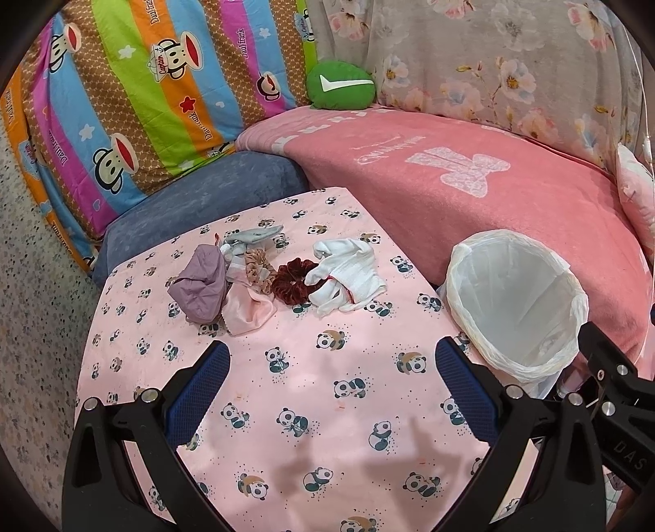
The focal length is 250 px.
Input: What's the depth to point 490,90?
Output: ~64.1cm
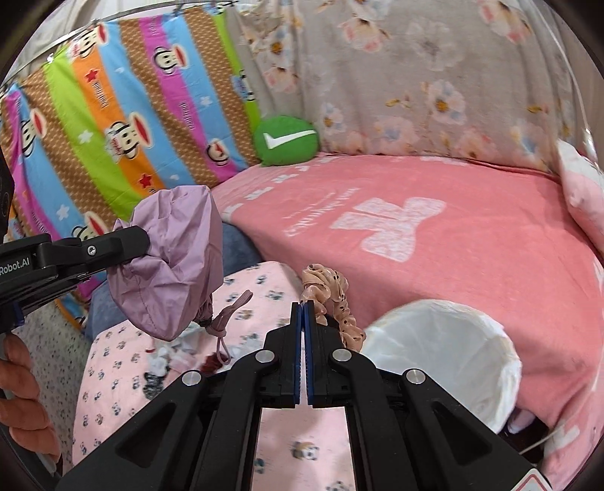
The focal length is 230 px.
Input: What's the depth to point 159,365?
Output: ~33.4cm
